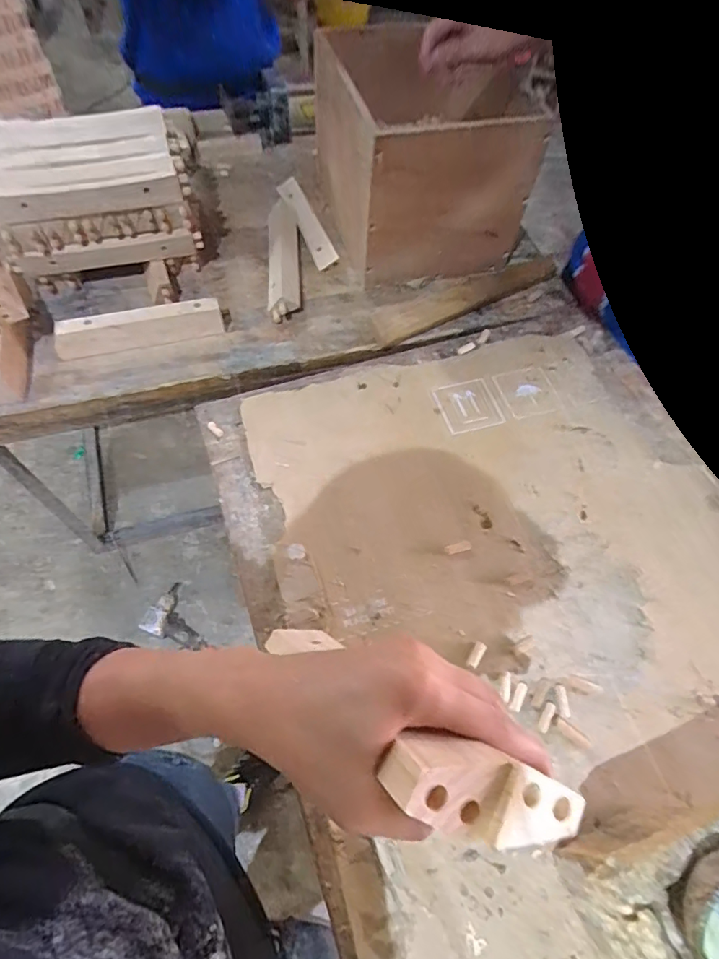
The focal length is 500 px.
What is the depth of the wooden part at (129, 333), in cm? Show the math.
Edge pixels: (54, 343), (222, 315)
Real span ≈ 24.5 cm
Span in the image = √((222 − 54)² + (343 − 315)²) = 170 px
Distance from the camera = focal length × real span ÷ span in the image = 500 × 24.5 ÷ 170 = 72.1 cm
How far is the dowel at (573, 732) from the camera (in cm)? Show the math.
Edge pixels: (555, 718), (590, 747)
Real span ≈ 4.4 cm
Span in the image = √((590 − 555)² + (747 − 718)²) = 45 px
Distance from the camera = focal length × real span ÷ span in the image = 500 × 4.4 ÷ 45 = 48.9 cm
